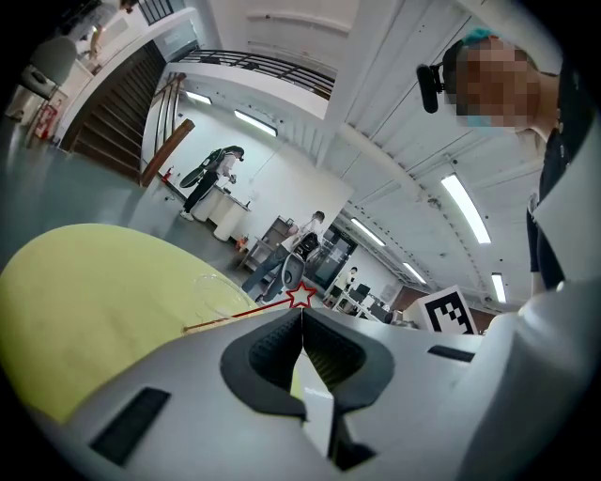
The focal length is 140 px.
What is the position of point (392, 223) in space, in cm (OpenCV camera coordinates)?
(219.3, -38.0, 297.8)

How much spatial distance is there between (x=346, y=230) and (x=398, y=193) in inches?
86.61

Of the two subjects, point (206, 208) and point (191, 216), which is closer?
point (191, 216)

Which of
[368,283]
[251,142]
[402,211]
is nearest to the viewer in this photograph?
[402,211]

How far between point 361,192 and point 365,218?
38.49 inches

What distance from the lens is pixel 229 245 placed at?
2.425 m

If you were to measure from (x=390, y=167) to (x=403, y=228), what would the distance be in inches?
71.12

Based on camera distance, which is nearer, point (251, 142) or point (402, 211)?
point (402, 211)

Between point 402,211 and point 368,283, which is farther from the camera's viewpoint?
point 368,283

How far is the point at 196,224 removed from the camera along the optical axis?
2068 millimetres

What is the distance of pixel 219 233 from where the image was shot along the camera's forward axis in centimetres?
223.0

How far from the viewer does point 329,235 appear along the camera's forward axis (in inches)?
180.49

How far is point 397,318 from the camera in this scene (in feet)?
0.459

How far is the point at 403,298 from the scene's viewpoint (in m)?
4.497

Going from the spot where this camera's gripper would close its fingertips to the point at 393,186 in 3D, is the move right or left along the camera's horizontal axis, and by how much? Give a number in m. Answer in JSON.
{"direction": "right", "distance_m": 1.609}

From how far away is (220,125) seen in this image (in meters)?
2.693

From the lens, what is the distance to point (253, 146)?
2.784 metres

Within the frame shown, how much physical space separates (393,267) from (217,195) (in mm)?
5423

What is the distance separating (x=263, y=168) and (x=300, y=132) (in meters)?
1.050

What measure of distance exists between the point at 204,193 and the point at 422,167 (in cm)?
333.5

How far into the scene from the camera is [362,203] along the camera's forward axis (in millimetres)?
3222

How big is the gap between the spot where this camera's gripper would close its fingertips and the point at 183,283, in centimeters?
36.7

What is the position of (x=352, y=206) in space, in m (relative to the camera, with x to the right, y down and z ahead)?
(1.402, -0.879, 3.582)

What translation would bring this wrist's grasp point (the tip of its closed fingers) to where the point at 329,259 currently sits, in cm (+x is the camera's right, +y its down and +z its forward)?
(95.8, 62.5, 447.4)

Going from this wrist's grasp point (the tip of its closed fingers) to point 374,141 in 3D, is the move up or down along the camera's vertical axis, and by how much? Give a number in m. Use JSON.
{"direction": "up", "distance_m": 1.435}

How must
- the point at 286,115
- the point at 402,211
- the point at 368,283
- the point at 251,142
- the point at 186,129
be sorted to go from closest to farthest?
the point at 186,129
the point at 286,115
the point at 402,211
the point at 251,142
the point at 368,283

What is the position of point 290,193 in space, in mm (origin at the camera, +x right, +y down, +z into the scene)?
(-188, -927, 2815)
